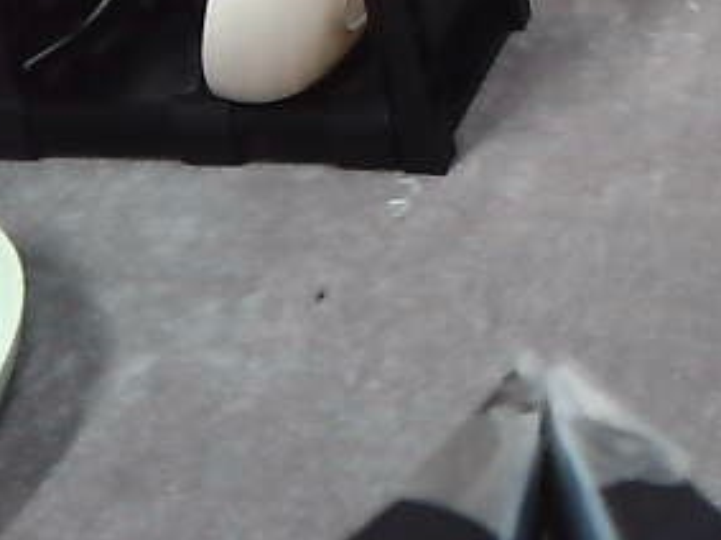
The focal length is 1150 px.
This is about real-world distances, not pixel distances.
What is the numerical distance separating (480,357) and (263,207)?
0.12 m

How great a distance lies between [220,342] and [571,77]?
169 millimetres

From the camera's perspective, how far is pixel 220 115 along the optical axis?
16.65 inches

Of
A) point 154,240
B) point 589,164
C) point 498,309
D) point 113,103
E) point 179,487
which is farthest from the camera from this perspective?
point 113,103

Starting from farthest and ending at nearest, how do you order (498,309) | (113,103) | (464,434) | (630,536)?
(113,103) > (498,309) > (464,434) > (630,536)

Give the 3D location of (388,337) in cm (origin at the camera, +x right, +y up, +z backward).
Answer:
(0.8, -2.0, -33.8)

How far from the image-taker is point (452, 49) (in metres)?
0.42

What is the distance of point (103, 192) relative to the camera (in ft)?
1.45

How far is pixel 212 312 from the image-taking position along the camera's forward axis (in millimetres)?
367

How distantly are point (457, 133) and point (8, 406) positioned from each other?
0.17m

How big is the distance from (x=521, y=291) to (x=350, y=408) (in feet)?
0.20

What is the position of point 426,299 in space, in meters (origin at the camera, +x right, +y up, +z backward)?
(0.020, -0.009, -0.347)

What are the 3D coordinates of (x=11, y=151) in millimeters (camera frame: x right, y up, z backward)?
(-134, 47, -474)

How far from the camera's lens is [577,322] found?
32.2 cm

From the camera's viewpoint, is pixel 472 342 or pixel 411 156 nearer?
pixel 472 342

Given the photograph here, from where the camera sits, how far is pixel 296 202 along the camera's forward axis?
40.5 cm

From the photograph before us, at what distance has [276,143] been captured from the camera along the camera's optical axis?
0.42 meters

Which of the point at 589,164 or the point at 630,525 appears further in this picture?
the point at 589,164

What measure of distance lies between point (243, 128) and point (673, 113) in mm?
156

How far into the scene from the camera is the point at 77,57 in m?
0.49

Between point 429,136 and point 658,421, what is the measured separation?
0.14 m

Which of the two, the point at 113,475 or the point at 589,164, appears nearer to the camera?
the point at 113,475

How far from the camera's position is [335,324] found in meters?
0.35
